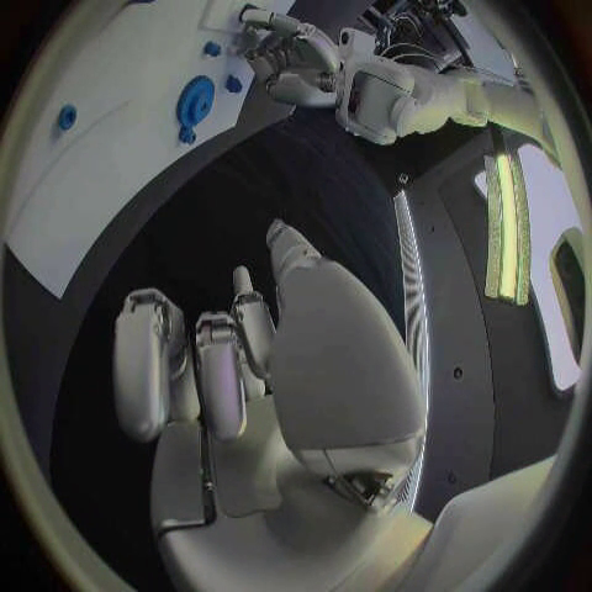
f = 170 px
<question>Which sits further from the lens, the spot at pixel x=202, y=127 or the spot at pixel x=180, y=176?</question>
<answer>The spot at pixel x=180, y=176.</answer>
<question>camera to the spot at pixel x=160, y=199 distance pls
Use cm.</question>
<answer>About 21.7cm.</answer>
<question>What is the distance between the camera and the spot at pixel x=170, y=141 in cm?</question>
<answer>About 15.1cm.</answer>
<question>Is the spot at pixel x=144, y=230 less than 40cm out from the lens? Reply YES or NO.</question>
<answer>YES.</answer>
